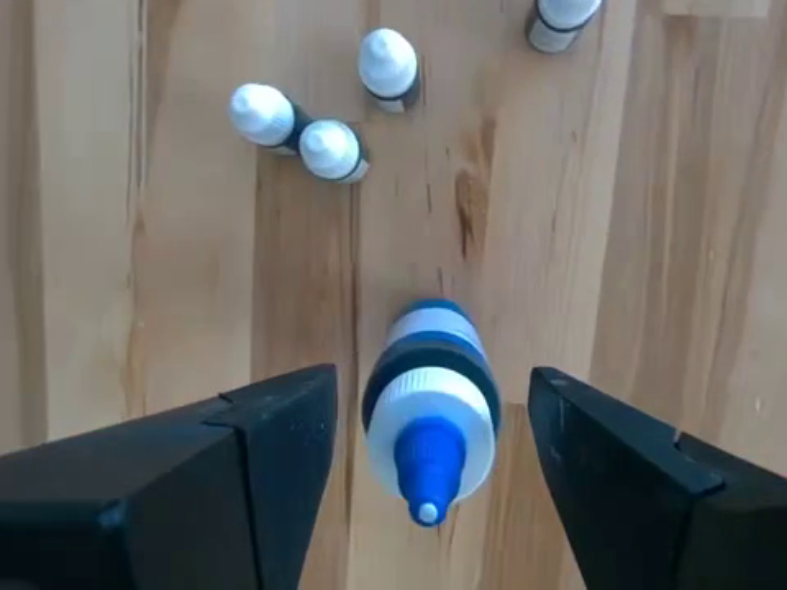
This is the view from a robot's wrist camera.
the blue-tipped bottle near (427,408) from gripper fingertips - 0.6 centimetres
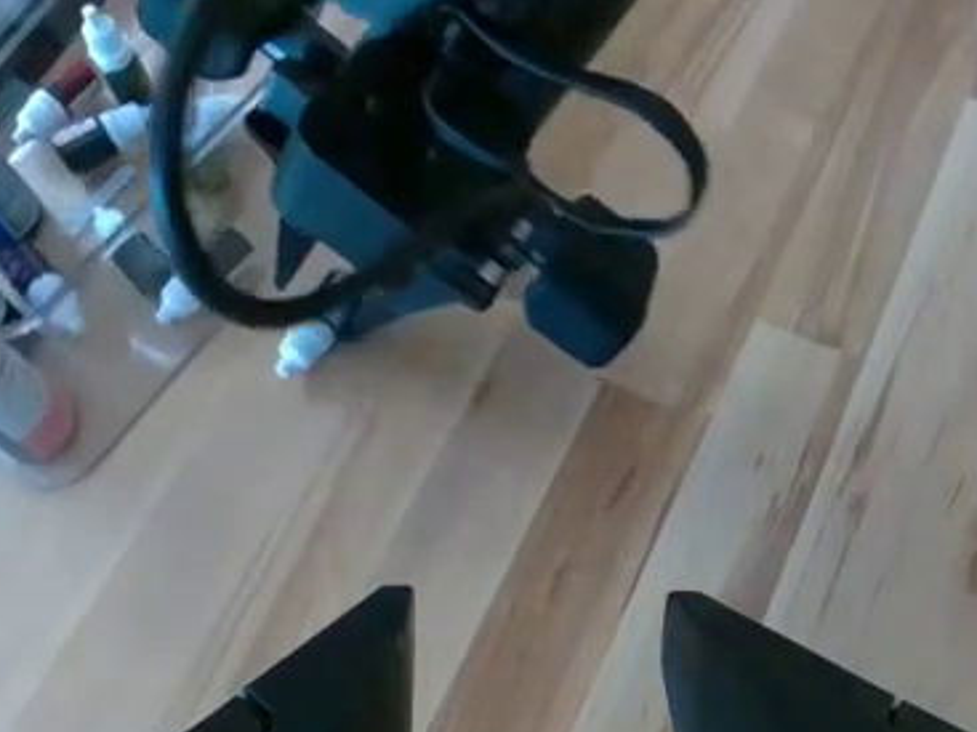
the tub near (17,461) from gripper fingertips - 29.5 centimetres
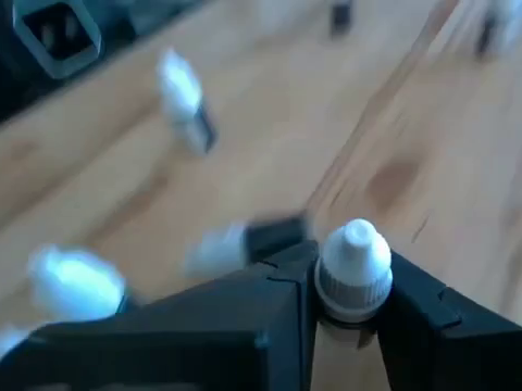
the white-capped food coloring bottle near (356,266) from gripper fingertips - 3.2 centimetres
